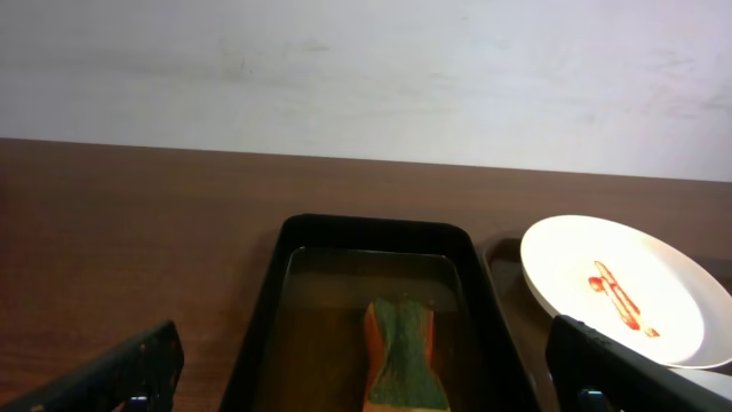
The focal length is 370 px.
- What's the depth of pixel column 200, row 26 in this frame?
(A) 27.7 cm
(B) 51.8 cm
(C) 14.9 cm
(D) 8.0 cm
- B
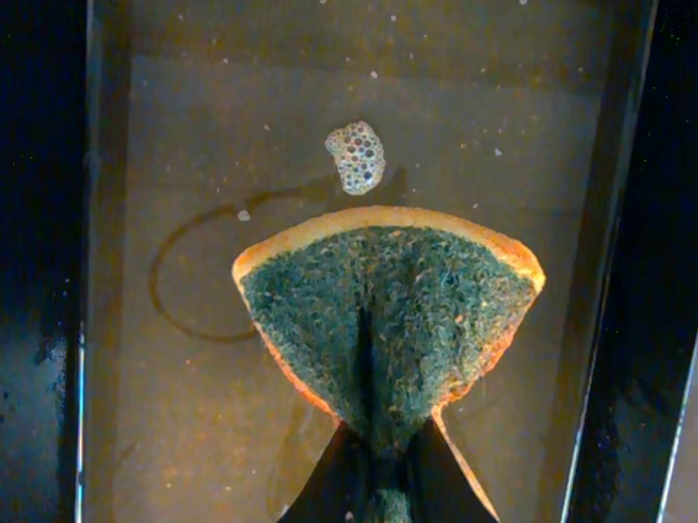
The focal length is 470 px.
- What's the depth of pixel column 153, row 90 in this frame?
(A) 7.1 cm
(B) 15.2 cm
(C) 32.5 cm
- B
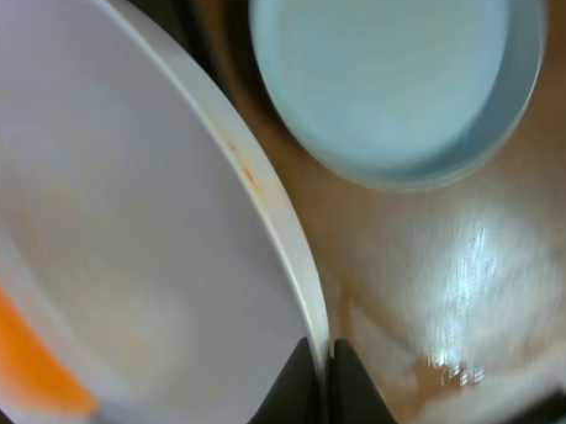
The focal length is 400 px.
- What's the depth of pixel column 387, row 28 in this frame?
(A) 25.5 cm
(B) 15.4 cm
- A
